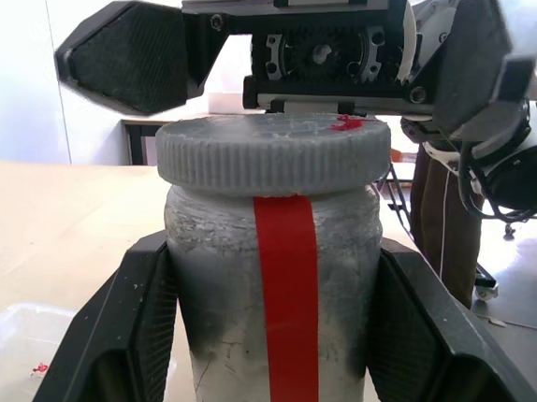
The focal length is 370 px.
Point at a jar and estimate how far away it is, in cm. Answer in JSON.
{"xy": [274, 301], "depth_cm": 6.8}
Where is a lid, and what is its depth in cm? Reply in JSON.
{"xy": [274, 153], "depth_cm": 6.1}
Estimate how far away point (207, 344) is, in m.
0.078
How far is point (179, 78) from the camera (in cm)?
11.2
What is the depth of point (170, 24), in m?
0.101
